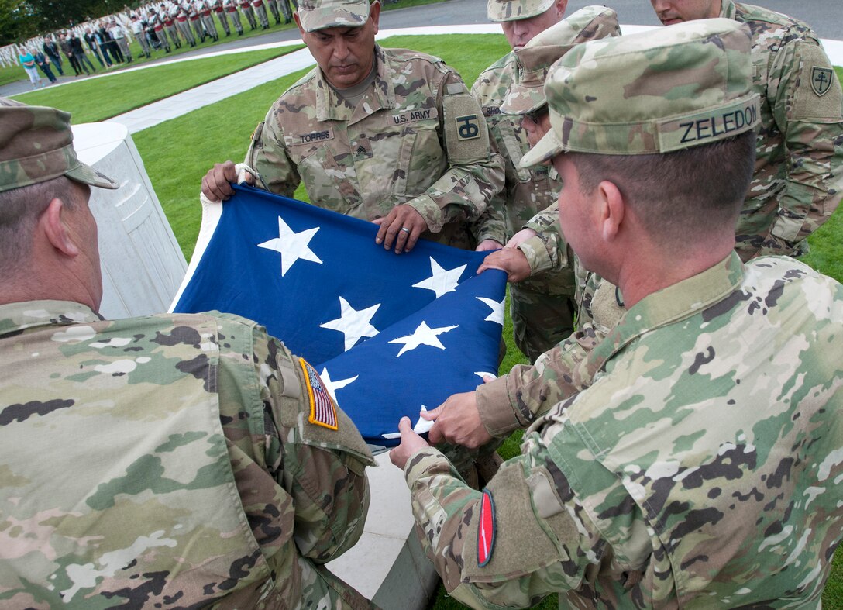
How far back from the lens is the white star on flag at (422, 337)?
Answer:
Close to 195.8 cm.
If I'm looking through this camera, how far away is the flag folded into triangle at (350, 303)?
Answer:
It's 214.2 cm away.
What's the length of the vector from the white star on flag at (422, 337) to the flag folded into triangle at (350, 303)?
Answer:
Best guess: 26.6 cm.
